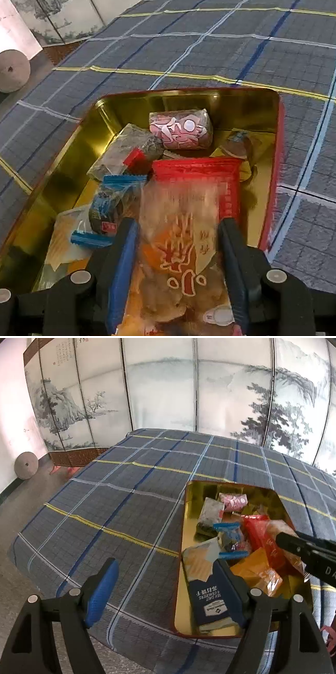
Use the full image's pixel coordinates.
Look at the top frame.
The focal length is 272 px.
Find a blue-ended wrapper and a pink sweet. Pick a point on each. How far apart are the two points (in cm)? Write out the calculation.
Blue-ended wrapper: at (112, 200), depth ≈ 17.5 cm
Pink sweet: at (178, 130), depth ≈ 21.7 cm
Difference across the image ≈ 6.7 cm
Depth difference = 21.7 - 17.5 = 4.2 cm
Straight-line distance = √(difference across the image² + depth difference²) = √(6.7² + 4.2²) = 7.9 cm
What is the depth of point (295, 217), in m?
0.17
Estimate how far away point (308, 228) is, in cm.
16.2
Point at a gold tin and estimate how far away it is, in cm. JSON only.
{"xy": [72, 174], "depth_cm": 23.5}
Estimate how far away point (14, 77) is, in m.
2.39
